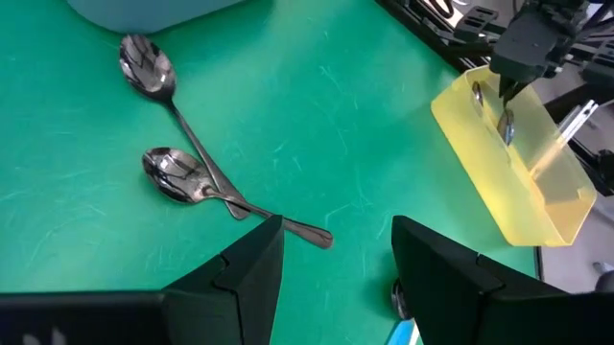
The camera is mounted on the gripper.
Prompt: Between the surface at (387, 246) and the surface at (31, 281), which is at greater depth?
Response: surface at (387, 246)

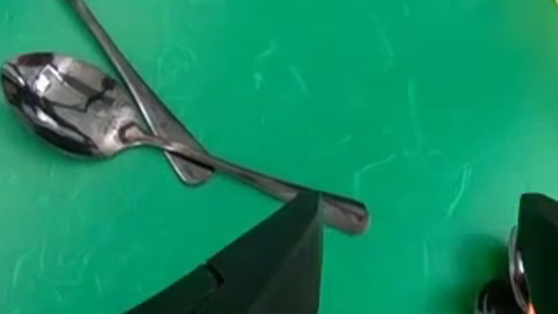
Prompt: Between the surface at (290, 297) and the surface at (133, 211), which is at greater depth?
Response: surface at (133, 211)

